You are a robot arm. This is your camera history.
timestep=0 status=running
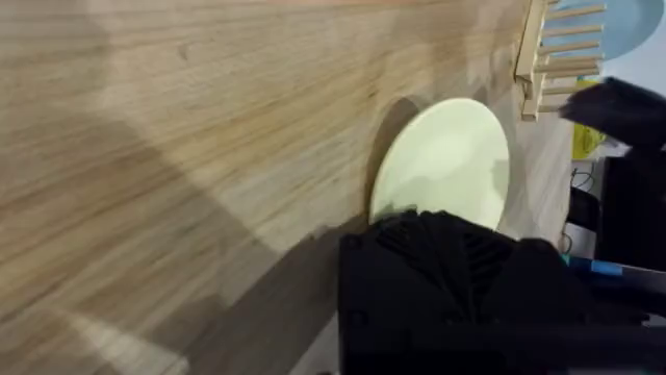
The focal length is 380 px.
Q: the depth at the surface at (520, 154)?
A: It's 470 mm away.
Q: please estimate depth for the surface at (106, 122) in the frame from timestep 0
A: I'd say 91 mm.
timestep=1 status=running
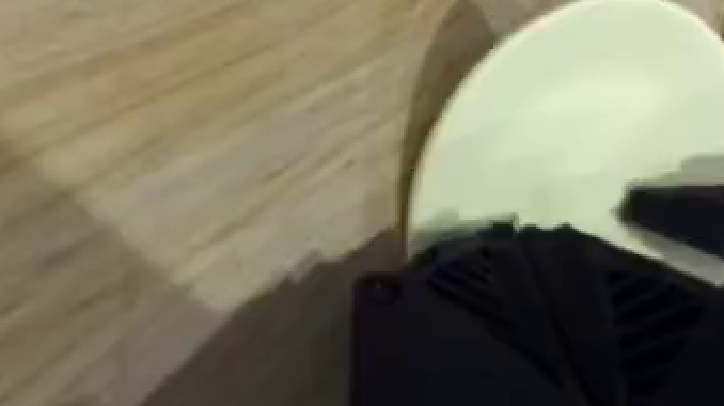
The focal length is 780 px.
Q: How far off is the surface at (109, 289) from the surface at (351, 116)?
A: Straight line: 69 mm.
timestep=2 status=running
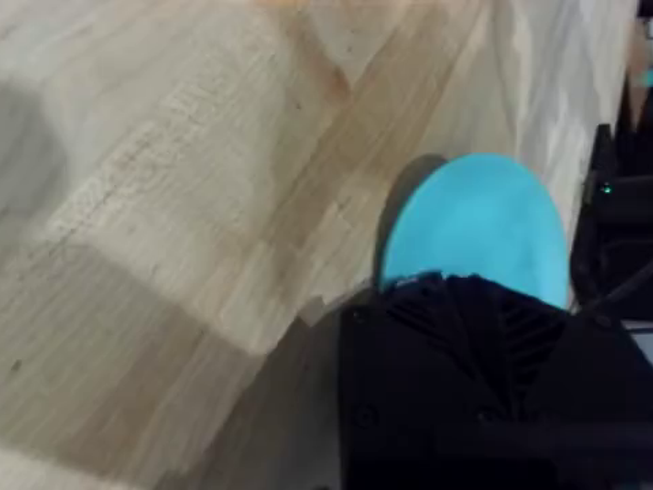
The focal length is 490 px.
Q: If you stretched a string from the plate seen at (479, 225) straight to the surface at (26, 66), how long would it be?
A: About 170 mm apart.
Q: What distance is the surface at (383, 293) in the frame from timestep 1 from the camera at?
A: I'd say 162 mm.
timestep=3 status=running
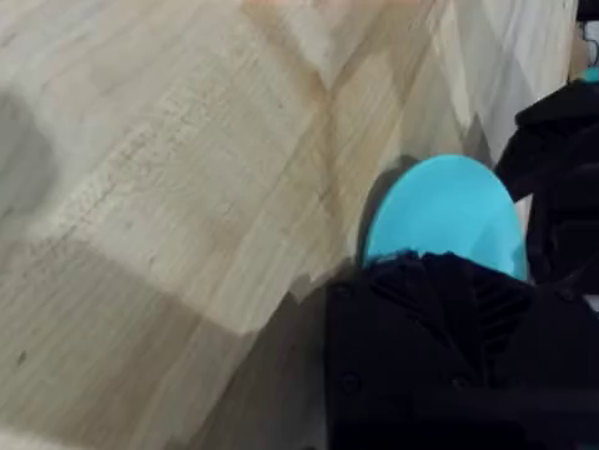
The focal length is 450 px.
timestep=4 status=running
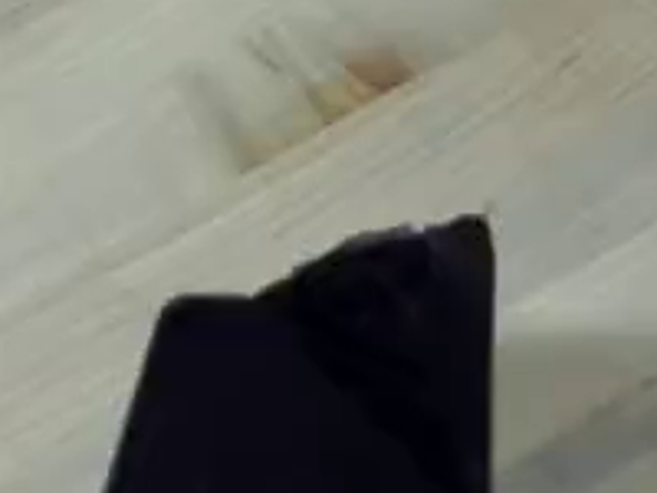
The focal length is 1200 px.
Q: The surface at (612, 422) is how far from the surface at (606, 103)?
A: Somewhere around 115 mm.
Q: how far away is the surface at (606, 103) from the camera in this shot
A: The depth is 431 mm.
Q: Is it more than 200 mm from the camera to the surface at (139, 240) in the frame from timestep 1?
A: No.
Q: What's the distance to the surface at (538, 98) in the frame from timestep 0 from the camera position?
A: Close to 452 mm.
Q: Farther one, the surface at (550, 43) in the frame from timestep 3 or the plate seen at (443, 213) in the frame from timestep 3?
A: The surface at (550, 43) in the frame from timestep 3, I'd say.
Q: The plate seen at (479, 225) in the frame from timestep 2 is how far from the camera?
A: I'd estimate 211 mm.
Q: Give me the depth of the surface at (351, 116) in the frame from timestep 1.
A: Roughly 170 mm.
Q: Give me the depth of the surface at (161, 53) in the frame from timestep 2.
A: It's 121 mm away.
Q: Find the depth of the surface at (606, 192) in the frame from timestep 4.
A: It's 427 mm away.
